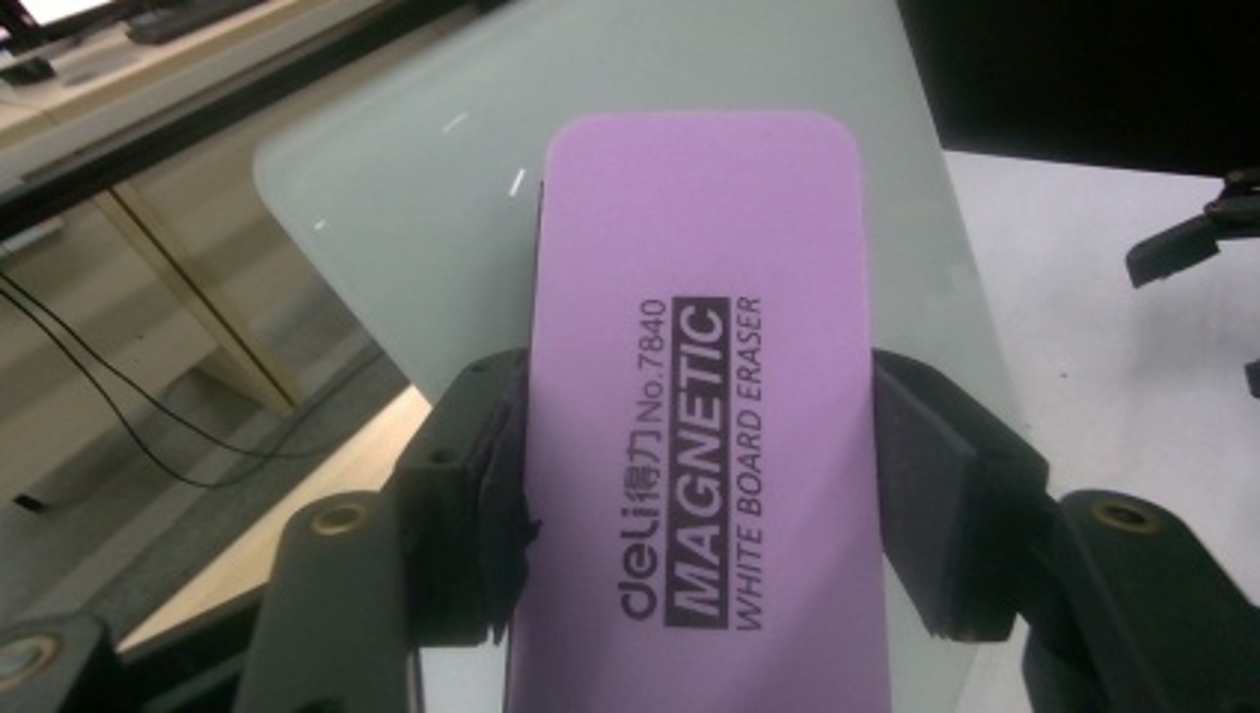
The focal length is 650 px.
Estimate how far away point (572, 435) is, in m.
0.080
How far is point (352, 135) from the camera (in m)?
0.110
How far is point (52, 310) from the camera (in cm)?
104.7
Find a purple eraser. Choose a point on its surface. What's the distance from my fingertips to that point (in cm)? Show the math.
Where the fingertips would meet: at (685, 399), depth ≈ 11.4 cm
Purple eraser: at (702, 607), depth ≈ 7.5 cm
Forward = object depth - fingertip depth = 7.5 - 11.4 = -3.9 cm
Right of the fingertips ≈ -0.1 cm
Down from the fingertips ≈ 2.2 cm
Straight-line distance = √(forward² + right² + down²) = √((-3.9)² + (-0.1)² + 2.2²) = 4.5 cm
